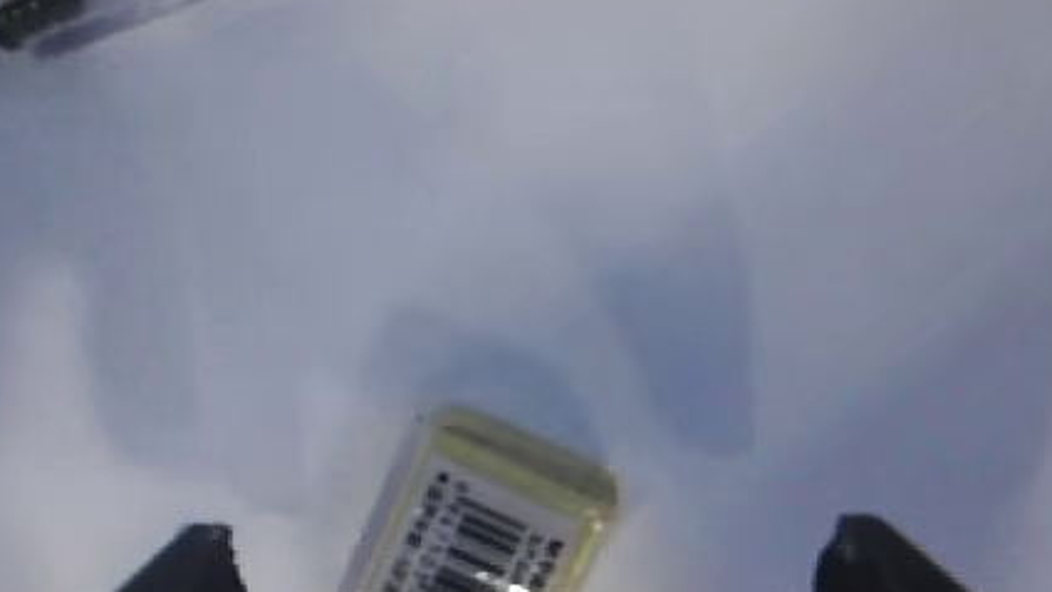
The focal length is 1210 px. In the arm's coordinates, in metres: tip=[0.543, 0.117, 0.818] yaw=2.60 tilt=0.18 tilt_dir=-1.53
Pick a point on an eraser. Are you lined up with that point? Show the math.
Eraser: pixel (471, 575)
Where the gripper would land: (528, 524)
Error right in the picture: about -0.006 m
Error up in the picture: about -0.006 m
Picture right, in the arm's axes = (cos(yaw), sin(yaw)) = (cos(2.60), sin(2.60)) = (-0.857, 0.516)
Picture up, in the arm's axes = (-sin(yaw), cos(yaw)) = (-0.516, -0.857)
Move = error right * picture right + error up * picture up = -0.006 * (-0.857, 0.516) + (-0.006) * (-0.516, -0.857) = (0.008, 0.002) m
New position = tip + move = (0.543, 0.117) + (0.008, 0.002) = (0.551, 0.119) m
Length of the move = sqrt(0.008^2 + 0.002^2) = 0.008 m
Lined up (within 0.02 m)? 0.008 < 0.02, so yes
